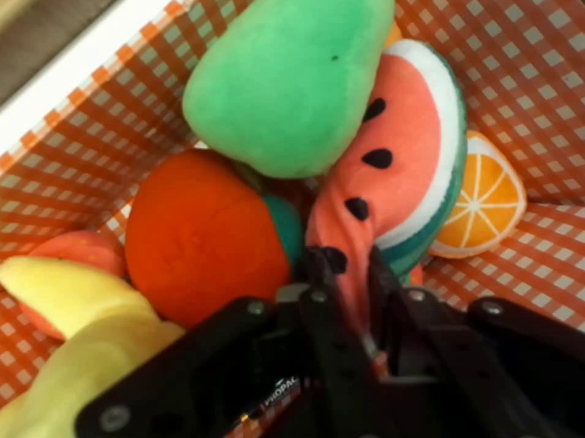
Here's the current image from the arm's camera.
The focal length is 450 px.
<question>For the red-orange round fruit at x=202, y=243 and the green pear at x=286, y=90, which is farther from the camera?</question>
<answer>The more distant is the red-orange round fruit.</answer>
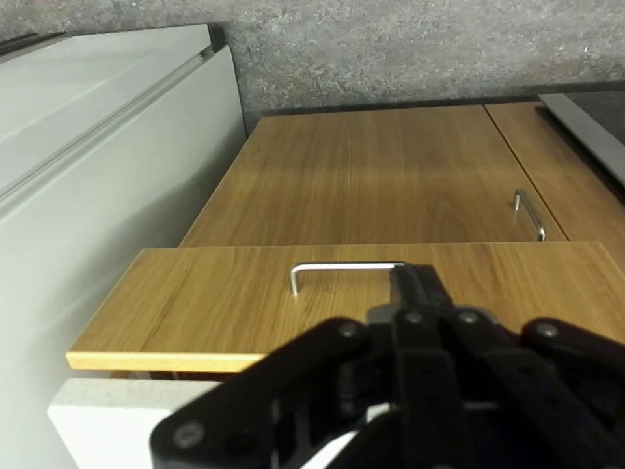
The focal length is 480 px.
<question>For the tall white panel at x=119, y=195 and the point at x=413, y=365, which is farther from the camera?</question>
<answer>The more distant is the tall white panel at x=119, y=195.</answer>
